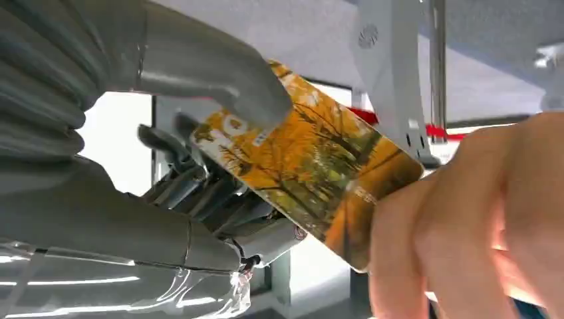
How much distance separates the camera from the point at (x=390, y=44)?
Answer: 41.3 inches
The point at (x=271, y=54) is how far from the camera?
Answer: 104.9 inches
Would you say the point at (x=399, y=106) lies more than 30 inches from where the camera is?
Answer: Yes
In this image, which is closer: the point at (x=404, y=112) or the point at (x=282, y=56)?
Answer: The point at (x=404, y=112)
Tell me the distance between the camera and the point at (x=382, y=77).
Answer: 42.2 inches
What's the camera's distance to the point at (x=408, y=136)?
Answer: 41.3 inches
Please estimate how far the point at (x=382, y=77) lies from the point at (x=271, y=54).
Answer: 70.8 inches
